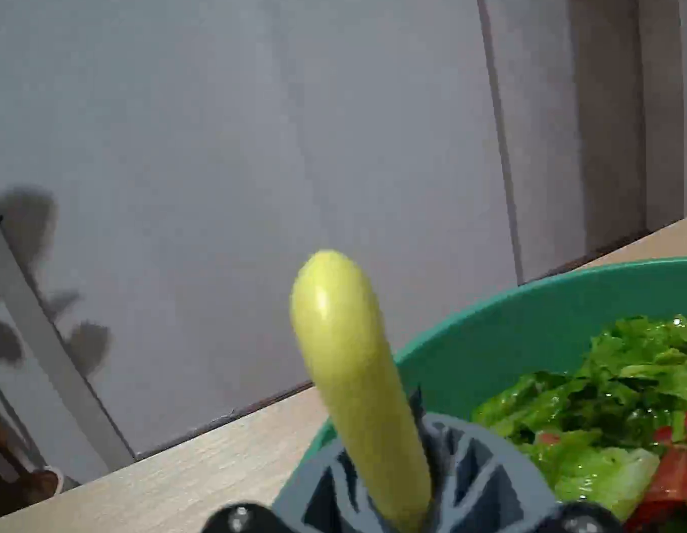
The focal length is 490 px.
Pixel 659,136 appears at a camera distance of 165 cm.
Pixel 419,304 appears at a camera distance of 146 cm.
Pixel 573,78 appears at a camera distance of 157 cm.
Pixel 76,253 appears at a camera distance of 130 cm.
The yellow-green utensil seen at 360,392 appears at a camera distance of 7 cm.
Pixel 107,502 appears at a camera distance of 27 cm.
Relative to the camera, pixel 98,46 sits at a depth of 116 cm.
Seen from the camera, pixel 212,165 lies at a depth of 132 cm.
